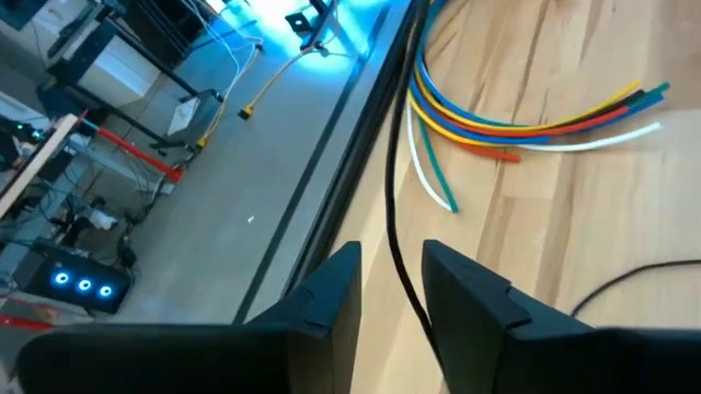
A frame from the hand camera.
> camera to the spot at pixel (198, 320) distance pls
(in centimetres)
171
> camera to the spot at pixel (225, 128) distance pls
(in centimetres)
269
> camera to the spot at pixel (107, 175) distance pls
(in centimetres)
281
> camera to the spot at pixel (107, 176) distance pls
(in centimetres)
282
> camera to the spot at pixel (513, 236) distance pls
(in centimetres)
25
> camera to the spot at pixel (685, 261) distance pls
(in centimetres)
19
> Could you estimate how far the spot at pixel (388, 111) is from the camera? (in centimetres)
40
